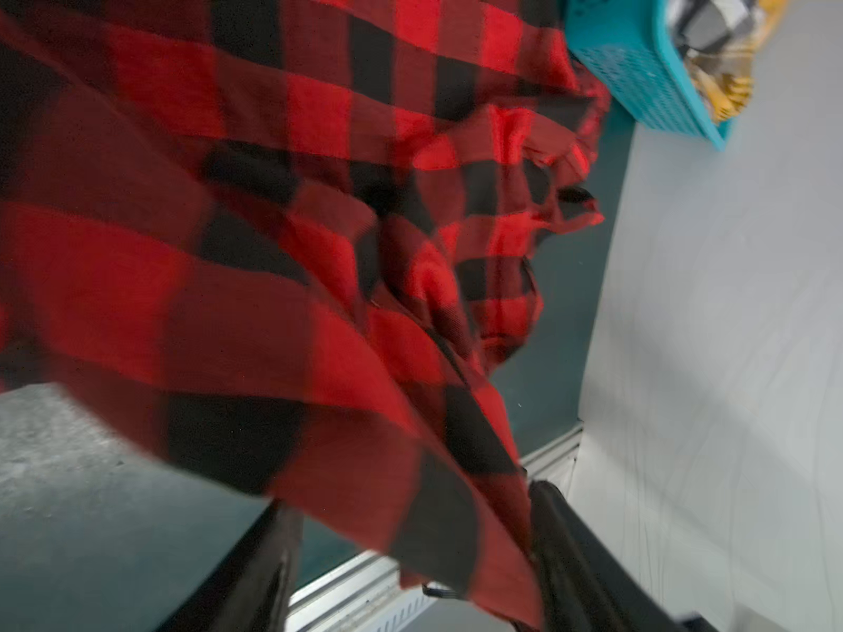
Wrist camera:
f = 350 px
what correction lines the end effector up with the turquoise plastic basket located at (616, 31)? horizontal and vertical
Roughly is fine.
I'd say 18 centimetres right and 15 centimetres up.
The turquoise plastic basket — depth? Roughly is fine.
The camera is 31 centimetres from the turquoise plastic basket.
